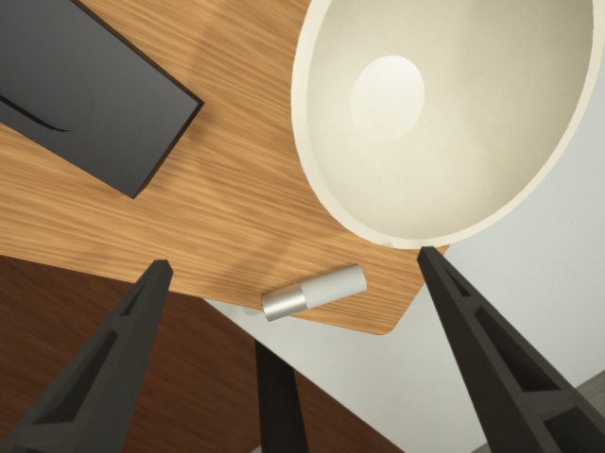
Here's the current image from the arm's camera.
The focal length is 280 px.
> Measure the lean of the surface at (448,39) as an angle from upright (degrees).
43
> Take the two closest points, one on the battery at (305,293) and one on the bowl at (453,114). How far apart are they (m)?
0.048
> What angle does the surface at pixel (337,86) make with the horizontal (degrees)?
46
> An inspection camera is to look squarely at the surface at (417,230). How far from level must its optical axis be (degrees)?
13
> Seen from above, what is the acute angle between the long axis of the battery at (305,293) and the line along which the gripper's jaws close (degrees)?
11
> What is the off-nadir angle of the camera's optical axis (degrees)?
27
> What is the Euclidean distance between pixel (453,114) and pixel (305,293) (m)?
0.127
